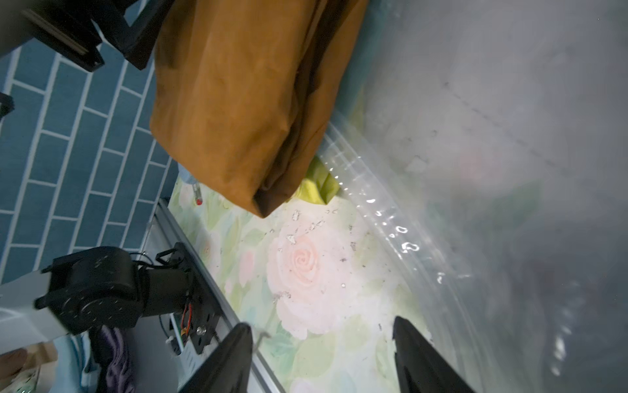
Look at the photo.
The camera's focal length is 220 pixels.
Figure out whether the surface at (x=498, y=220) or the surface at (x=80, y=56) is nearer the camera. -> the surface at (x=498, y=220)
what is distance between the surface at (x=278, y=244) and the zip strip at (x=391, y=218)
Roughly is fine. -> approx. 13 cm
Work out how far the zip strip at (x=391, y=218) is from the camera's viewpoint. Roughly is fine. -> approx. 18 cm
In three-dimensional space, how far apart are the surface at (x=498, y=220) and the surface at (x=565, y=99)? Roughly is fine. -> approx. 7 cm
At what distance from the camera does the surface at (x=567, y=31) appear? Roughly is fine. -> approx. 13 cm
How far is the surface at (x=205, y=147) from me, looking through this camera? Roughly is fine. -> approx. 15 cm
